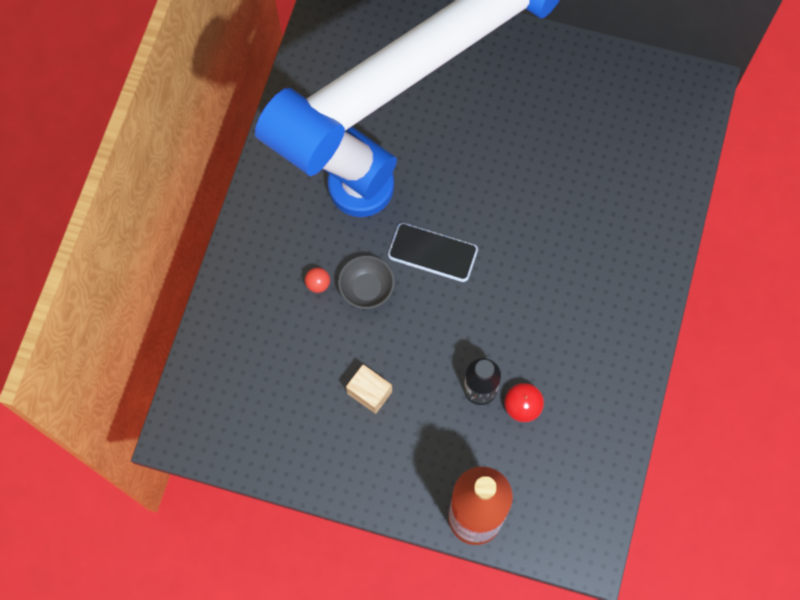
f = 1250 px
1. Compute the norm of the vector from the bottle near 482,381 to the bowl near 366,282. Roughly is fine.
0.3 metres.
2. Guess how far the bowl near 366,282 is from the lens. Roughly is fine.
2.2 metres.
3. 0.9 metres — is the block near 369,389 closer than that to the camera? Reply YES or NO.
NO.
